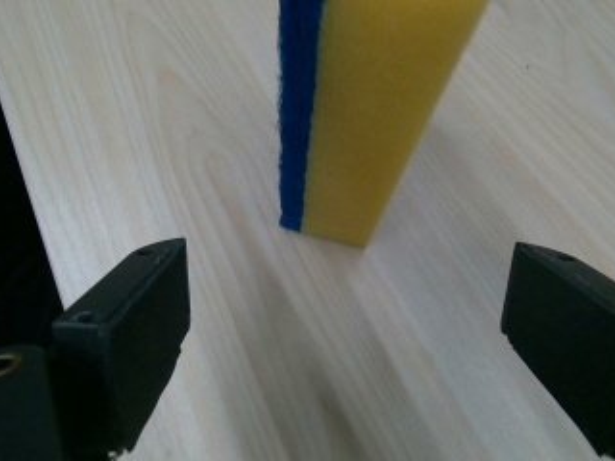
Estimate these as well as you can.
> farther from camera: the spot at pixel 77,333 or the spot at pixel 360,385? Answer in a sentence.
Of the spot at pixel 77,333 and the spot at pixel 360,385, the one with the larger depth is the spot at pixel 360,385.
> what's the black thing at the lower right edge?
It's one of the gripper's fingers.
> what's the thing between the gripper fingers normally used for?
It's normally used for scrubbing and wiping things clean, like dishes.
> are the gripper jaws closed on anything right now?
No, the jaws are open and not touching anything.
> Which is at a greater distance from the camera, the sponge at 360,106 or the spot at pixel 316,241? Answer in a sentence.
In this photo, of the sponge at 360,106 and the spot at pixel 316,241, the more distant one is the spot at pixel 316,241.
> Can you tell how far the spot at pixel 295,87 is from the camera? Answer in a sentence.
The distance from the camera to the spot at pixel 295,87 is 90 millimetres.
